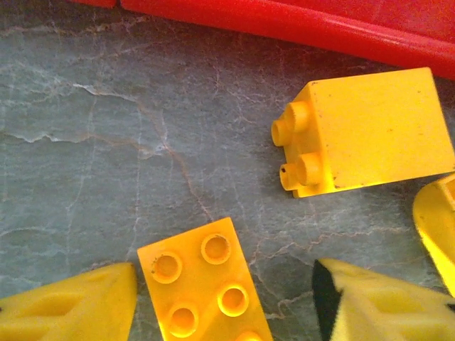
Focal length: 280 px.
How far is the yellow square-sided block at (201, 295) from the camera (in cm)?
8.2
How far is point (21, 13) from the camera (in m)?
0.106
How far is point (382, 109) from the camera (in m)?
0.079
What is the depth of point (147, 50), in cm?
10.9
